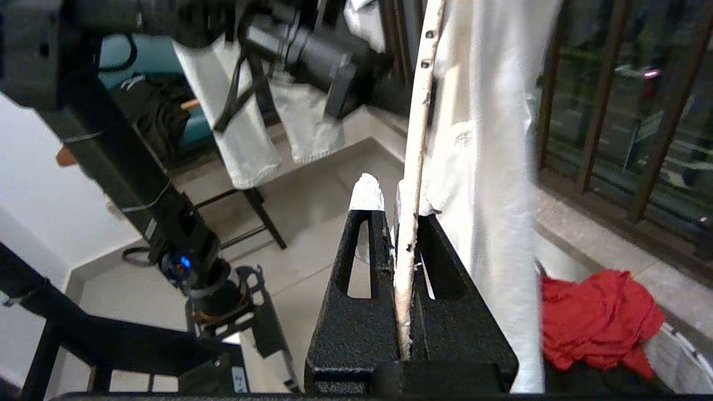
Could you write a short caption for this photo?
A black gripper holds a thin rod with white fabric hanging beside it, while another robot arm reaches in.

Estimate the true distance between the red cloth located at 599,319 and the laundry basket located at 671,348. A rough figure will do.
Straight-line distance, the red cloth located at 599,319 to the laundry basket located at 671,348: 111 millimeters.

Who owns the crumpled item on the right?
The photo can't tell me that.

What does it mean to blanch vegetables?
Boil them briefly, then chill them in ice water.

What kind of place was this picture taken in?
It looks like an indoor space with a pale tiled floor beside a barred window.

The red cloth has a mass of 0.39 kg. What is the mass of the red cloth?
The red cloth has a mass of 0.39 kg.

